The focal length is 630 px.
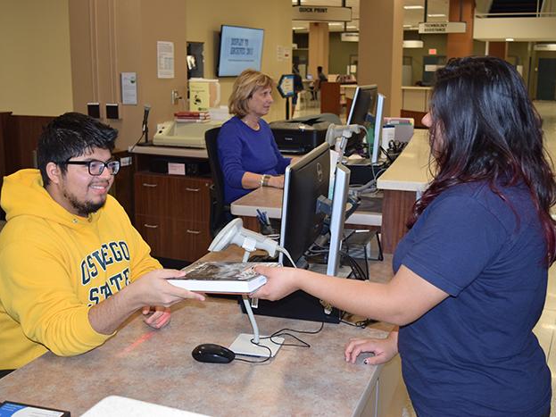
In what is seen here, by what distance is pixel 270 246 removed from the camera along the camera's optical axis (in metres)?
1.76

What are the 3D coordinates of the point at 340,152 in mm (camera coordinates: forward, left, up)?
(2839, -282, 254)

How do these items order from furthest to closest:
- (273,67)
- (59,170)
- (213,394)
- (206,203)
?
(273,67) → (206,203) → (59,170) → (213,394)

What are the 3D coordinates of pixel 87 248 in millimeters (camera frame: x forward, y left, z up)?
(1875, 574, -121)

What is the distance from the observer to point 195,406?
4.70ft

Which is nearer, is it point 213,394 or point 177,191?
point 213,394

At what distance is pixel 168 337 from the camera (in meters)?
1.82

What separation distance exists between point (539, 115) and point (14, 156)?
19.7 feet

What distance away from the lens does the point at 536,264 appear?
1.32 m

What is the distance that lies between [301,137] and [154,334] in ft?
11.1

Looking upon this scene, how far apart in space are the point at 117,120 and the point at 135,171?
456 mm

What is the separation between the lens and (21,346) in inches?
70.4

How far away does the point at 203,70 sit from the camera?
333 inches

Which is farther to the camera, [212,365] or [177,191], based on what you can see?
[177,191]

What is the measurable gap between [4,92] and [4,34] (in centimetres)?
59

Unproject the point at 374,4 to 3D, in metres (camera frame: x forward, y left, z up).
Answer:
(8.72, -1.34, 2.84)

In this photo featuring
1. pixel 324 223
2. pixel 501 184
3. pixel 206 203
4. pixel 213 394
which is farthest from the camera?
pixel 206 203

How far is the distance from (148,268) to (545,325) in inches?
112

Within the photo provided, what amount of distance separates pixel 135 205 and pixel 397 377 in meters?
3.12

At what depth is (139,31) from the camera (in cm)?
483

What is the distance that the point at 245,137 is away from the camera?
394 cm

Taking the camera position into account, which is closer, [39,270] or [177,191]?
[39,270]

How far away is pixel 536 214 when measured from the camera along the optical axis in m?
1.29
